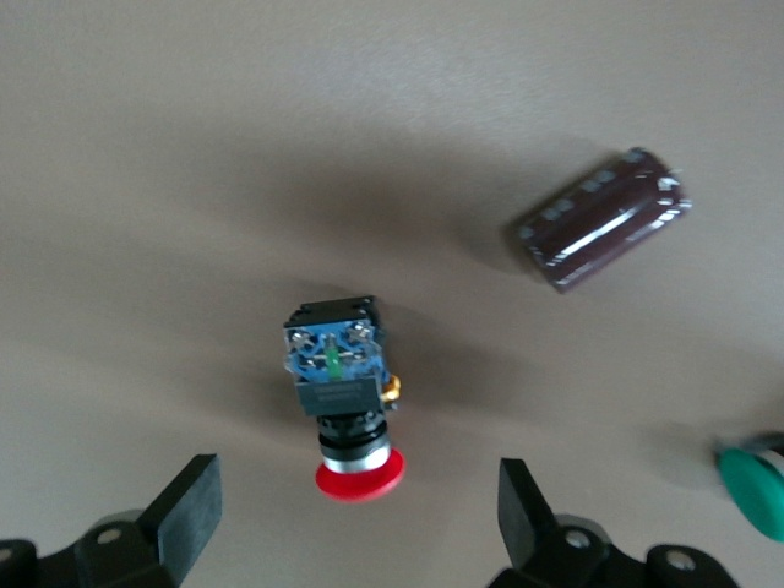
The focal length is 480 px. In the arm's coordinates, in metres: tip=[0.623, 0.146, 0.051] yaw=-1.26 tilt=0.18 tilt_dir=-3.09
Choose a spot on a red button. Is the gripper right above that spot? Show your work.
Red button: at (342, 391)
Going straight down, the gripper lands at: (370, 424)
Error right in the image ≈ -0.011 m
Error up in the image ≈ 0.016 m
Image right, in the arm's axes = (cos(yaw), sin(yaw)) = (cos(-1.26), sin(-1.26)) = (0.306, -0.952)
Image up, in the arm's axes = (-sin(yaw), cos(yaw)) = (0.952, 0.306)
Move = error right · image right + error up · image up = -0.011 · (0.306, -0.952) + 0.016 · (0.952, 0.306) = (0.012, 0.015) m
Target = tip + move = (0.623, 0.146) + (0.012, 0.015) = (0.635, 0.161) m
Distance to move = √(0.012² + 0.015²) = 0.019 m
Lined up (within 0.02 m)? 0.019 < 0.02, so yes
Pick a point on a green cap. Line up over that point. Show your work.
Green cap: at (753, 488)
Going straight down, the gripper lands at: (370, 424)
Error right in the image ≈ 0.160 m
Error up in the image ≈ -0.031 m
Image right, in the arm's axes = (cos(yaw), sin(yaw)) = (cos(-1.26), sin(-1.26)) = (0.306, -0.952)
Image up, in the arm's axes = (-sin(yaw), cos(yaw)) = (0.952, 0.306)
Move = error right · image right + error up · image up = 0.160 · (0.306, -0.952) + (-0.031) · (0.952, 0.306) = (0.019, -0.162) m
Target = tip + move = (0.623, 0.146) + (0.019, -0.162) = (0.642, -0.016) m
Distance to move = √(0.019² + (-0.162)²) = 0.163 m
Lined up before the move (within 0.02 m)? 0.163 ≥ 0.02, so no
